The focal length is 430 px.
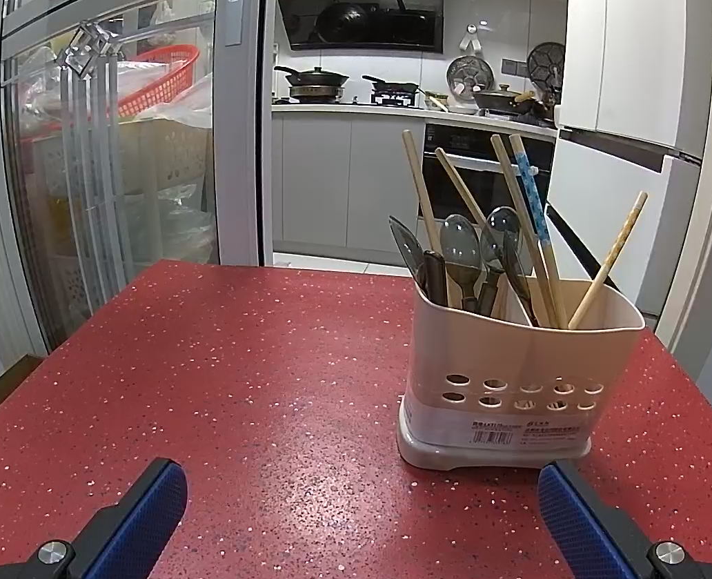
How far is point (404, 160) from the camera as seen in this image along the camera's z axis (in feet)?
6.206

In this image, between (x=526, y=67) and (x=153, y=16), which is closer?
(x=153, y=16)

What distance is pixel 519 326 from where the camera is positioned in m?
0.226

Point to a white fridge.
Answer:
(626, 143)

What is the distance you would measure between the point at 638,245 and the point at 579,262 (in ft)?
1.099

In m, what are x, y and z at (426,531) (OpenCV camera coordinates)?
(0.045, 0.152, 0.236)

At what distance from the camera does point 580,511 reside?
0.246ft

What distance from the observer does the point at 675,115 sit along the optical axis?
1.566 feet

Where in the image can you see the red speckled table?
[254,419]

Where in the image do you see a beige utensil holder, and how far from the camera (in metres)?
(516, 391), 0.250 metres

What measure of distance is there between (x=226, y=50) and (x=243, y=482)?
537 millimetres

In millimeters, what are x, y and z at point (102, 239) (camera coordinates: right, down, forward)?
(-484, -109, 711)

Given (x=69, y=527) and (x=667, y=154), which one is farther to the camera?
(x=667, y=154)

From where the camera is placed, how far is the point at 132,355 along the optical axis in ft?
1.319

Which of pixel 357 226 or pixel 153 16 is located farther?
pixel 357 226

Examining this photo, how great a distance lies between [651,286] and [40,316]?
4.305ft

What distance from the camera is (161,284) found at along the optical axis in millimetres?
567

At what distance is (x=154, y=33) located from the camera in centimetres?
54.3

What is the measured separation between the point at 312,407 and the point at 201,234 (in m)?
0.574

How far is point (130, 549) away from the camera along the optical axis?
0.067m

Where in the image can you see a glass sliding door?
(103, 109)
